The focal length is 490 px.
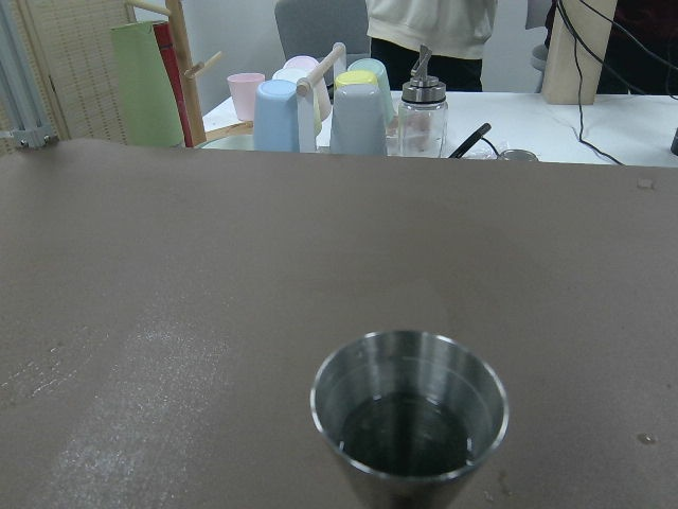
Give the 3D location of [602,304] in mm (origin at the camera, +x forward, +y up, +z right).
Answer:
(328, -32, 175)

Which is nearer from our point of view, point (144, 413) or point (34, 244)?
point (144, 413)

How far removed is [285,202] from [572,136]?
0.658m

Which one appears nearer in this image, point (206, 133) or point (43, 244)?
point (43, 244)

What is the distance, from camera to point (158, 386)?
11.00 inches

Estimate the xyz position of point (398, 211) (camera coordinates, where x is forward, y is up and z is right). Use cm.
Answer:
(44.7, 4.2, 5.4)

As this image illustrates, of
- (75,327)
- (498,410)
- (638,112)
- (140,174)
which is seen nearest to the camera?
(498,410)

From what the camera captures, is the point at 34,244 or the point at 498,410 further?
the point at 34,244

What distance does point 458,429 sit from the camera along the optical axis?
0.446 feet

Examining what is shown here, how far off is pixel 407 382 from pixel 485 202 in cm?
34.7

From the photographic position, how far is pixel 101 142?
24.23 inches

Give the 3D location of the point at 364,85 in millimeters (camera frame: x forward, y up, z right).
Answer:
(599, 209, 31)

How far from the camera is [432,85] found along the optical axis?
57.3 centimetres

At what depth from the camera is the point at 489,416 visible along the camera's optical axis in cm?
12.6

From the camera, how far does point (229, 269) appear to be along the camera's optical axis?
0.376 meters

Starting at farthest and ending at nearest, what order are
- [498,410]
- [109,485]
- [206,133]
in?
[206,133] > [109,485] > [498,410]

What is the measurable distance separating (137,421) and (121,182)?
13.00 inches

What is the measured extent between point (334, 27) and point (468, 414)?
2151 millimetres

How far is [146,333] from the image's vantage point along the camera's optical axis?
1.043 ft

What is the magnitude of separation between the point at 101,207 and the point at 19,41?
0.255 metres

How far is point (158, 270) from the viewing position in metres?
0.378

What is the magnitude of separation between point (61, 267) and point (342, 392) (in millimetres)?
333

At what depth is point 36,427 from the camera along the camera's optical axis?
258mm
